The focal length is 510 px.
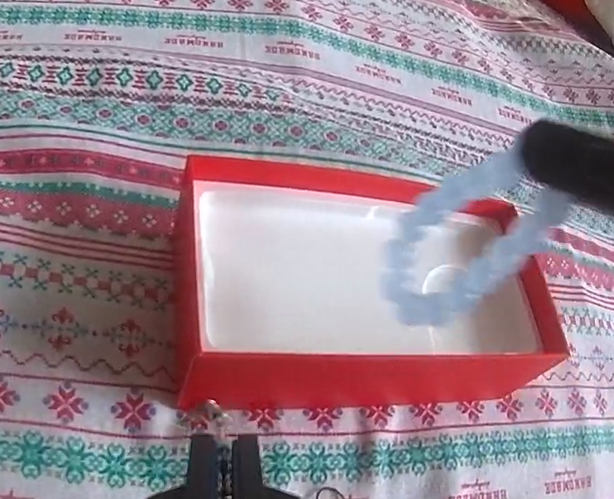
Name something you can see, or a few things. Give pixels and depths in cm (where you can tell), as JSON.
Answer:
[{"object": "pale blue bead bracelet", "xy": [458, 268]}, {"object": "red box", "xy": [376, 376], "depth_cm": 20.0}]

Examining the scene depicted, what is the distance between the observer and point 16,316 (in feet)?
0.610

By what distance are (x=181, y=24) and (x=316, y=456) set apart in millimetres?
307

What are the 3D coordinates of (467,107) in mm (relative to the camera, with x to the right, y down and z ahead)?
(142, -125, 417)

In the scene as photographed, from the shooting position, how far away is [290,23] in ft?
1.210

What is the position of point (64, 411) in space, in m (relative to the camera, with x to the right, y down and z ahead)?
(-0.096, 0.063, 0.177)

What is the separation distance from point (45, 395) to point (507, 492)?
230 mm

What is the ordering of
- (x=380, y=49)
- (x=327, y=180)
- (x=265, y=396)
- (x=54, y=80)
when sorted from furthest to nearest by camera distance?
(x=380, y=49), (x=54, y=80), (x=327, y=180), (x=265, y=396)

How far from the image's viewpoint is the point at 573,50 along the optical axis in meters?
0.476

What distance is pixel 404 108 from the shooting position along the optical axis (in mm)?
382

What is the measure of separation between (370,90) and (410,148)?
6.5 cm

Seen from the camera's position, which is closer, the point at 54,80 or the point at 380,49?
the point at 54,80

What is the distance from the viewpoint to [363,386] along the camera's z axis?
0.206m

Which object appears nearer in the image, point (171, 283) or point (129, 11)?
point (171, 283)

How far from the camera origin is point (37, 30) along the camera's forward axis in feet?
0.998

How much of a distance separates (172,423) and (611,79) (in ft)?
1.801

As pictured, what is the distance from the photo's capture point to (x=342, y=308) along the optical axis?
0.217 meters

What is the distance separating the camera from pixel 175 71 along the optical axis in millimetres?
294
